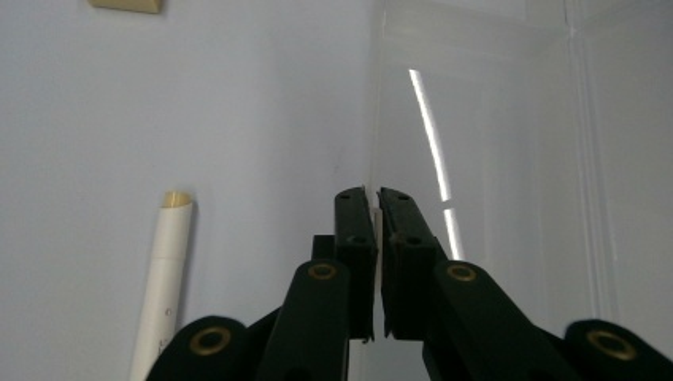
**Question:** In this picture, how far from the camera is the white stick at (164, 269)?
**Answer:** 136 mm

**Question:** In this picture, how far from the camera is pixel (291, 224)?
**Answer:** 161 mm

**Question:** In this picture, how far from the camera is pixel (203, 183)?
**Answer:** 159 mm

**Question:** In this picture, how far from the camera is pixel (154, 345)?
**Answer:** 128 mm

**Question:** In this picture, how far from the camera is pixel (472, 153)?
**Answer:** 125 mm

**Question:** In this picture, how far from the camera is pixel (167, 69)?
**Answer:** 172 mm

